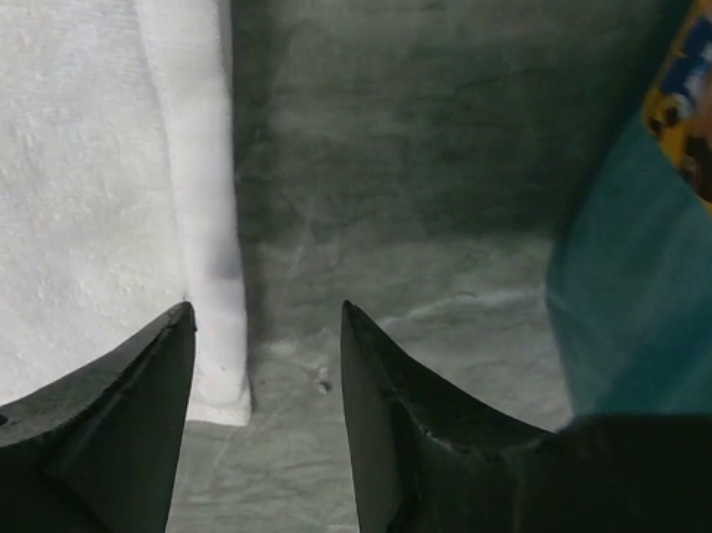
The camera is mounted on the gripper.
[request] How far does the white towel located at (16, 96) sit from the gripper fingertips, in mm? Write numbers in words.
[reply] Eighty-three millimetres
